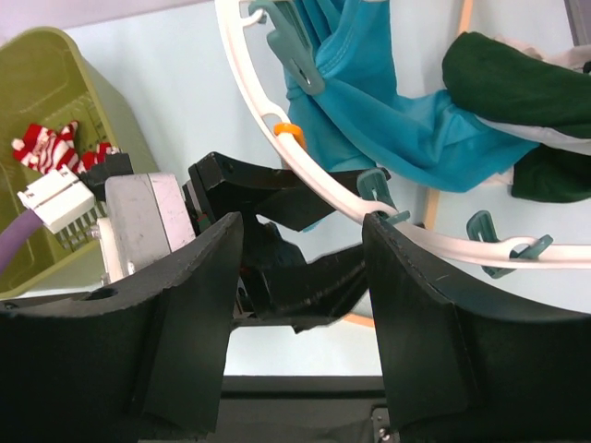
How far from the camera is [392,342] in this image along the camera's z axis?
4.26 inches

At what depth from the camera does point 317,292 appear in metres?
0.19

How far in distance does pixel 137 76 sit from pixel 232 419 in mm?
633

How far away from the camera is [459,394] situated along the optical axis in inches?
2.75

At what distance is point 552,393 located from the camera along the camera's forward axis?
0.05 metres

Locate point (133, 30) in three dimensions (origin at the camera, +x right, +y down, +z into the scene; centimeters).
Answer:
(-28.3, -33.4, 78.0)

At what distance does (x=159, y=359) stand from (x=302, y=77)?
0.17 metres

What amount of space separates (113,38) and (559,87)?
770 mm

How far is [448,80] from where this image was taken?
0.53 meters

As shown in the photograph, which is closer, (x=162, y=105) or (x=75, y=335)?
(x=75, y=335)

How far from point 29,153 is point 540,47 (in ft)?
3.05

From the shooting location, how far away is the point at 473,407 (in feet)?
0.22

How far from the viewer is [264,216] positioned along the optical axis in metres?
0.23

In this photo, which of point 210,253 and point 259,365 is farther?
point 259,365

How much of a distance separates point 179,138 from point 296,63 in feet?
1.73

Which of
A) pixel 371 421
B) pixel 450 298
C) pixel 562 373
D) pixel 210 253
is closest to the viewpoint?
pixel 562 373

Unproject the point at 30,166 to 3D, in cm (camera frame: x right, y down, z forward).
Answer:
(-46.7, -5.8, 74.4)

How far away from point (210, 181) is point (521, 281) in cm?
51.1

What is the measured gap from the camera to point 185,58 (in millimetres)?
737

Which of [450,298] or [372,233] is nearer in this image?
[450,298]

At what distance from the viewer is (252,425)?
1.710 ft

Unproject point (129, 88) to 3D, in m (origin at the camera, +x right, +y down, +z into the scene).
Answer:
(-0.281, -0.212, 0.745)

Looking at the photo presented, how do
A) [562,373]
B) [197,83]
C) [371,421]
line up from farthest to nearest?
1. [197,83]
2. [371,421]
3. [562,373]
